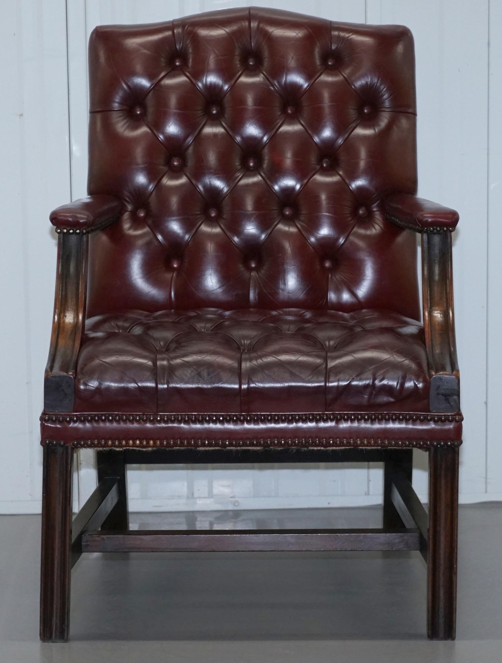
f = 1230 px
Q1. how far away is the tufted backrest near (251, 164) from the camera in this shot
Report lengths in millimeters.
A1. approx. 2257 mm

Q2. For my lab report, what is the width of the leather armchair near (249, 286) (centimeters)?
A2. approx. 69.2 cm

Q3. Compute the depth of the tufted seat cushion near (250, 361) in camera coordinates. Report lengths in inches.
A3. approx. 71.9 in

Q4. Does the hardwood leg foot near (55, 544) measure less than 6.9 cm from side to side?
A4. yes

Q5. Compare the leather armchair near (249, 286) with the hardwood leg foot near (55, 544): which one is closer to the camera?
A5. the hardwood leg foot

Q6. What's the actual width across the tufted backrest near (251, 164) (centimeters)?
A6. approx. 58.7 cm

